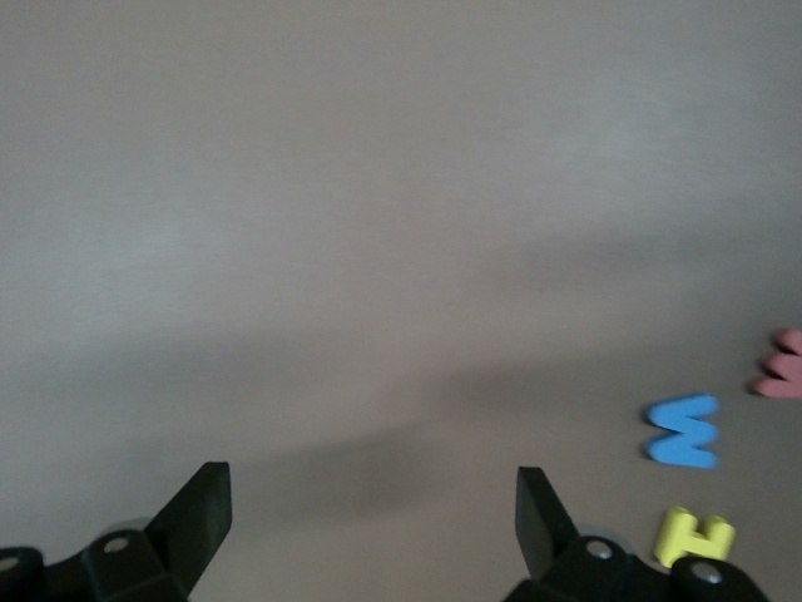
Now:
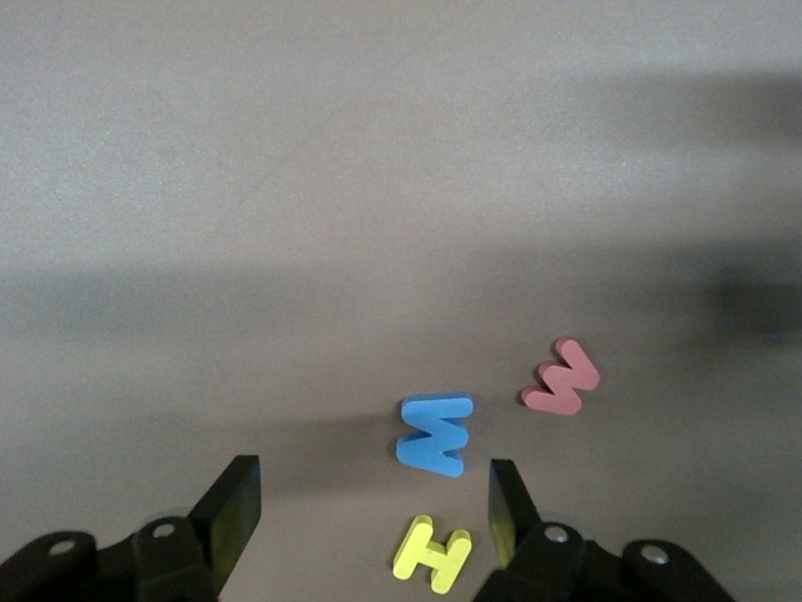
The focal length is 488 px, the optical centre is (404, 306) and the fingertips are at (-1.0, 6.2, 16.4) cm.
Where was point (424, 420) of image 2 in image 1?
[671, 420]
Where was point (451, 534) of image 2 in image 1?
[706, 521]
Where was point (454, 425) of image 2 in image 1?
[699, 421]
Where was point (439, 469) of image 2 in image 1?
[692, 463]
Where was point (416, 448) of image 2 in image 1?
[668, 446]
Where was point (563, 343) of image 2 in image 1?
[785, 334]
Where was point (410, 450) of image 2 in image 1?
[663, 448]
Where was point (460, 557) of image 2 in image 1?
[724, 541]
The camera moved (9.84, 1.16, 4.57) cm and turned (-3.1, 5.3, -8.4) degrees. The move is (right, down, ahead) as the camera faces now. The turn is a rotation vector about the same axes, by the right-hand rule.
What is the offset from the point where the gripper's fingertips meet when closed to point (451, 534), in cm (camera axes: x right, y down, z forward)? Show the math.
Match in image 1: (706, 521)
Lens distortion: small
Without the rotation = (706, 521) rotated by (3.1, -5.3, 8.4) degrees = (611, 516)
Disparity in x = 611 - 451 = 160 px
Pixels from centre = 611 - 404 = 207 px
Depth = (focal length * move right - pixels from centre * move ahead) / disparity = (488 * 9.84 - 207 * 4.57) / 160 = (4801.92 - 945.99) / 160 = 3855.93 / 160 = 24.1 cm
Right of the camera = (x - centre x) * depth / focal length = (451 - 404) * 24.1 / 488 = 2.3 cm
Down from the camera = (y - centre y) * depth / focal length = (534 - 306) * 24.1 / 488 = 11.3 cm
Offset = (right, down, depth) - fingertips = (2.3, 11.3, 24.1) - (-1.0, 6.2, 16.4) = (3.3, 5.1, 7.7) cm
Would the fingertips close on that exact spot? no
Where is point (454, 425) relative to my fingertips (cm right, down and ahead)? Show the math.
Match in image 1: (699, 421)
Lens distortion: small
Without the rotation = (699, 421) rotated by (3.1, -5.3, 8.4) degrees = (621, 425)
Disparity in x = 621 - 454 = 167 px
Pixels from centre = 621 - 404 = 217 px
Depth = (focal length * move right - pixels from centre * move ahead) / disparity = (488 * 9.84 - 217 * 4.57) / 167 = (4801.92 - 991.69) / 167 = 3810.23 / 167 = 22.8 cm
Right of the camera = (x - centre x) * depth / focal length = (454 - 404) * 22.8 / 488 = 2.3 cm
Down from the camera = (y - centre y) * depth / focal length = (425 - 306) * 22.8 / 488 = 5.6 cm
Offset = (right, down, depth) - fingertips = (2.3, 5.6, 22.8) - (-1.0, 6.2, 16.4) = (3.3, -0.6, 6.4) cm
Would the fingertips close on that exact spot? no
